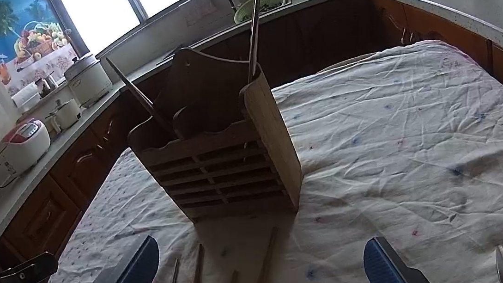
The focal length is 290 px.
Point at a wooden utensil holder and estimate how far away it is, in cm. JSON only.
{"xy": [244, 166], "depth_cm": 26.7}
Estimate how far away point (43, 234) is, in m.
0.85
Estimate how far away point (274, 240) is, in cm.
27.4
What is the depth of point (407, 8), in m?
0.70
